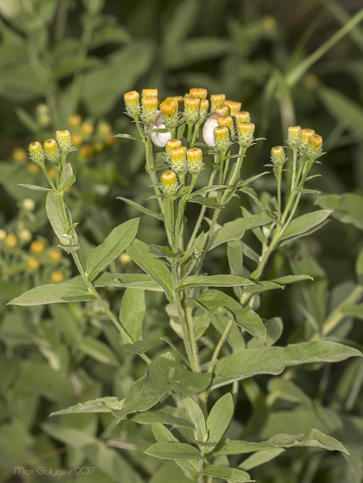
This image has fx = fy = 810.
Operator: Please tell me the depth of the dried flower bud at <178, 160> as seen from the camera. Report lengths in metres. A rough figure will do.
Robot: Its depth is about 0.28 m.
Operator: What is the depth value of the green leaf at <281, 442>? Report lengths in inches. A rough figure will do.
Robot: Estimated at 13 in.
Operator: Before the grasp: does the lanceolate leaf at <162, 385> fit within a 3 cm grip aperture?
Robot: Yes
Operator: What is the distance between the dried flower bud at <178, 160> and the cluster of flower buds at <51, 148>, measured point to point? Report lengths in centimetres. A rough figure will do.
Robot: Approximately 5 cm.
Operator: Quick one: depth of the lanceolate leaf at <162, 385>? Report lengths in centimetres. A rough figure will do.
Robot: I'd estimate 31 cm.
